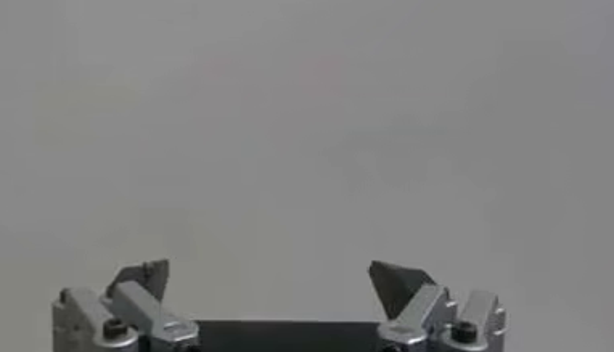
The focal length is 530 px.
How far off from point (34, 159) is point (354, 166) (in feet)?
1.449

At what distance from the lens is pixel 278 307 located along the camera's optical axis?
0.604 meters

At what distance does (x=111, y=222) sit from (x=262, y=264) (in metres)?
0.213

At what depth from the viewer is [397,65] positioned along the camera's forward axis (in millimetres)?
567

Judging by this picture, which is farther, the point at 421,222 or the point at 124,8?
the point at 124,8

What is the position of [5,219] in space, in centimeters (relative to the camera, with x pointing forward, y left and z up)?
(71.1, 42.6, -6.2)

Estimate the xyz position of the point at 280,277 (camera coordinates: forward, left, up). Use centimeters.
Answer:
(60.9, 3.2, -11.4)

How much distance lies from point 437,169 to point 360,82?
0.396 ft

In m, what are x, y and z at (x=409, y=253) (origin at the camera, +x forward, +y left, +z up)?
(0.557, -0.101, -0.077)

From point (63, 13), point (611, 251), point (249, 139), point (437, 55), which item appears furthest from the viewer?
point (63, 13)

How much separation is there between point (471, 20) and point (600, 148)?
170 millimetres

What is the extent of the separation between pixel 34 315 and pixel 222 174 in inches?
13.67

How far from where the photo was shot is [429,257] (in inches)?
21.82

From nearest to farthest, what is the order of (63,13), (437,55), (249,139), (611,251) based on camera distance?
(611,251), (437,55), (249,139), (63,13)

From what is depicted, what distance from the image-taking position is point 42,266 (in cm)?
70.1

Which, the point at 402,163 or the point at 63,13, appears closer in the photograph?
the point at 402,163

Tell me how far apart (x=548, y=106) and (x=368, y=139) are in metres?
0.172

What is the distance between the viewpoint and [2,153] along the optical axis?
70.8 cm

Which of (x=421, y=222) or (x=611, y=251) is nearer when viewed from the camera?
(x=611, y=251)

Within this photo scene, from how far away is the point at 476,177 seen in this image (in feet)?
1.784

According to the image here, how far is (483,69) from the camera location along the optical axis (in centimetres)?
54.6

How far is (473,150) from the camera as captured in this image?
21.49 inches

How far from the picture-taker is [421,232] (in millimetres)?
559
